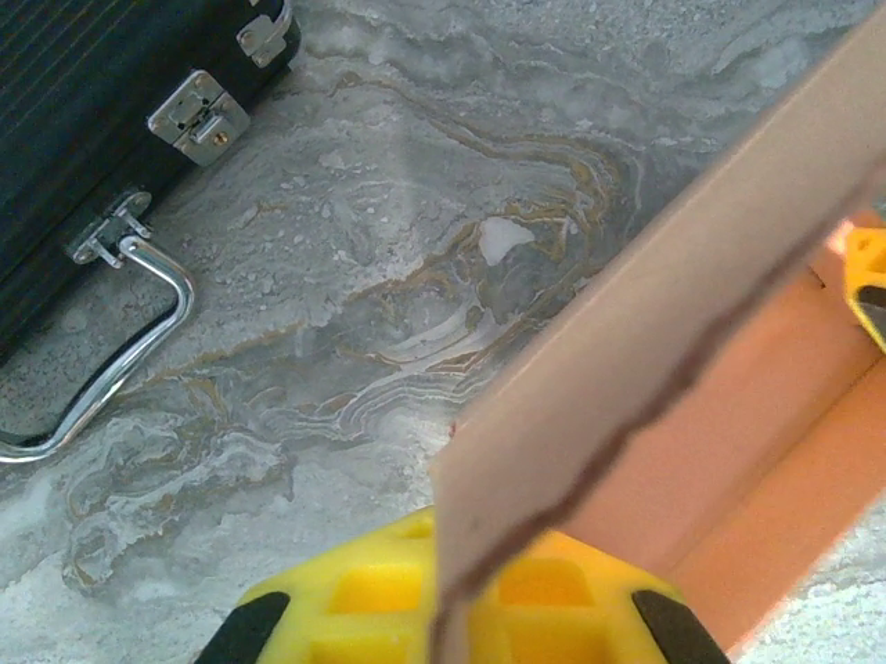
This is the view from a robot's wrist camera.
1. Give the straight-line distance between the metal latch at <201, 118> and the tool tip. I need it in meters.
0.169 m
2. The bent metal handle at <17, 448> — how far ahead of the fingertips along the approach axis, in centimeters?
9.8 cm
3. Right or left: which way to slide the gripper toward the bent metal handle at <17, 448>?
Left
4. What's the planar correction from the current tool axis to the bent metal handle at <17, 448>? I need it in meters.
Left by 0.170 m; down by 0.059 m
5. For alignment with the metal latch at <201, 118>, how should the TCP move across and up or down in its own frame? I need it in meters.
Left by 0.089 m; up by 0.058 m
